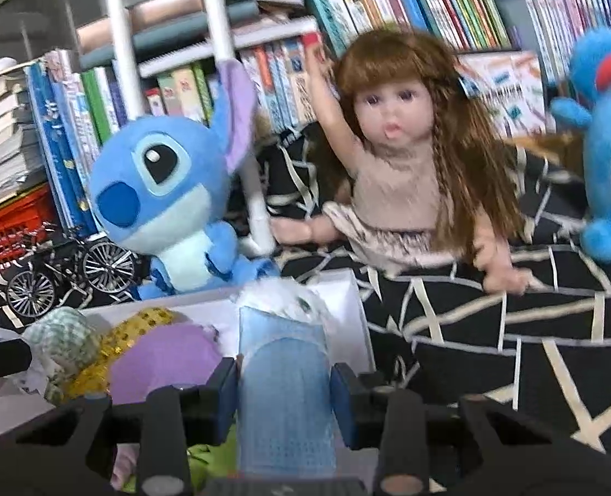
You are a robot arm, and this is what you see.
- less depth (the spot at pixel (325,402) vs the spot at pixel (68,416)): spot at pixel (68,416)
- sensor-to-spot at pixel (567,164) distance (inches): 15.7
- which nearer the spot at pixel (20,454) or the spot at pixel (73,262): spot at pixel (20,454)
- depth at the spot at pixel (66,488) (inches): 2.0
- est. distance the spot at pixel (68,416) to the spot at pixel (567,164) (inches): 19.8
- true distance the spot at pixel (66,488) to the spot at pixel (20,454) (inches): 0.6
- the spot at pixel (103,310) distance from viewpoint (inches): 13.5
